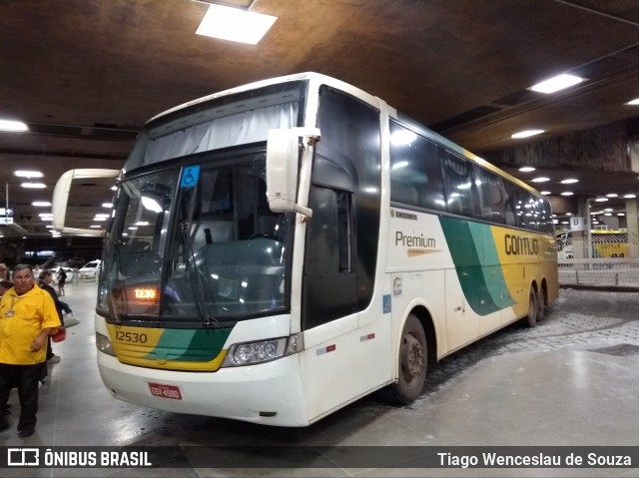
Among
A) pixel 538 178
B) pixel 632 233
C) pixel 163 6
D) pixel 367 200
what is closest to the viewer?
pixel 367 200

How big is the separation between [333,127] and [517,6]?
3.92 meters

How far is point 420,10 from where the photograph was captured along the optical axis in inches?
242

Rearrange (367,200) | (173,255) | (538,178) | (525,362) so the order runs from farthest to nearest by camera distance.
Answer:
(538,178) → (525,362) → (367,200) → (173,255)

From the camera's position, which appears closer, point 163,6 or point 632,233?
point 163,6

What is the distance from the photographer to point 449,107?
10.3 metres

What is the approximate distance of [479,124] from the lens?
38.8 ft

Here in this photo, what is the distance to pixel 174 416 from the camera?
5.32 m

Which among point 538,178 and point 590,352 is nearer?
point 590,352

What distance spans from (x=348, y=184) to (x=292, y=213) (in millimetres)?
918

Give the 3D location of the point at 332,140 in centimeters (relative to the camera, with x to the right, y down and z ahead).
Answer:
(13, -94, 419)

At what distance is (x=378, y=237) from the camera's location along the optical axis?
4703 millimetres

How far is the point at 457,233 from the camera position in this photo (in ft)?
22.6

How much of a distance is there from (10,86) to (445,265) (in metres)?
8.51

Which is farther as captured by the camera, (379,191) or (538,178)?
(538,178)

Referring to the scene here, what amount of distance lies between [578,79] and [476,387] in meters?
6.87

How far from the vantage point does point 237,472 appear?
12.5 ft

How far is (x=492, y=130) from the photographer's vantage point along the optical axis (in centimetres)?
1255

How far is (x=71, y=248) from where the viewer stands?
6022 centimetres

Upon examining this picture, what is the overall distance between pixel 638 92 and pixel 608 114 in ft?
5.87

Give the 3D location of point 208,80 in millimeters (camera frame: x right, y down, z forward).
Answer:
(-2150, -3066, 8547)

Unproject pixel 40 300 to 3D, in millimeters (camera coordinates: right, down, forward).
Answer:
(-3141, 697, 4980)

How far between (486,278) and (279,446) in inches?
204
